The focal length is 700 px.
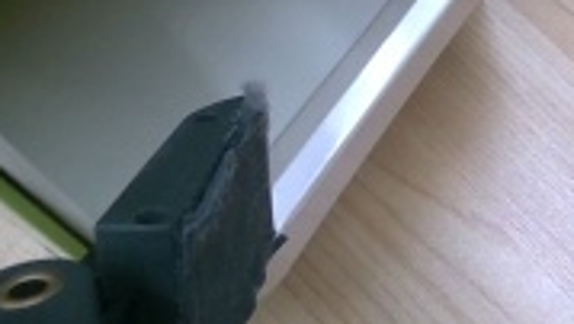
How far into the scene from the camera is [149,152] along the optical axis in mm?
202

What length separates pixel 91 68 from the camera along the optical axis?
0.22 m

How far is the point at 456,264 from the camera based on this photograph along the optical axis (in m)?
0.18

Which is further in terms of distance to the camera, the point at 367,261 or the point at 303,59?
the point at 303,59

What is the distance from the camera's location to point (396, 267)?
7.14 inches

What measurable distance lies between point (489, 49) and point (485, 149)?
0.116 feet

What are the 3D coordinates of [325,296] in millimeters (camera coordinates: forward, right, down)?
(181, 11, 34)

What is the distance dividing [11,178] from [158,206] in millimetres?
33

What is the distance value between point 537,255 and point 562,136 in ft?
0.12

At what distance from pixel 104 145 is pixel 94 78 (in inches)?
0.94

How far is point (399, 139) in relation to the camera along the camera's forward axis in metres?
0.20

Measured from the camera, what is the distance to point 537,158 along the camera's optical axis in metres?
0.19

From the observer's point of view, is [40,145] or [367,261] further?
[40,145]

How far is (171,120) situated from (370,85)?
0.09m

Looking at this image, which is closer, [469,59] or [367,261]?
[367,261]

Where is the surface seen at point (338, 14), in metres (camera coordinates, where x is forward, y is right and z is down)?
(0.214, 0.016, -0.046)

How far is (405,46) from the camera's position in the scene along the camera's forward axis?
0.13 metres

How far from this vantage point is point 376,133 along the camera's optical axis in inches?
5.07

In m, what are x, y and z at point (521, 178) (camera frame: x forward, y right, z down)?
(0.186, 0.065, 0.005)

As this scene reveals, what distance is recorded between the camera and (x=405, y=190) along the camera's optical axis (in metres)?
0.19
